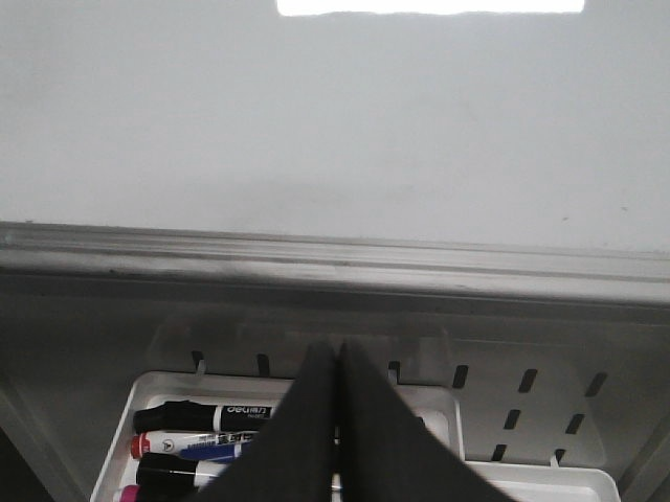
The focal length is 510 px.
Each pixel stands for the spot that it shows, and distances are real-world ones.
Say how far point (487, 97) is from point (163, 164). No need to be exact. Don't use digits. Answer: thirteen centimetres
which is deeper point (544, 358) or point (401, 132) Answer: point (544, 358)
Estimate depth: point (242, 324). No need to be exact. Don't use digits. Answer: twenty-nine centimetres
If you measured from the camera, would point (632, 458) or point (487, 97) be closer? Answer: point (487, 97)
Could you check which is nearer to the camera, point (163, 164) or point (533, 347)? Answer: point (163, 164)
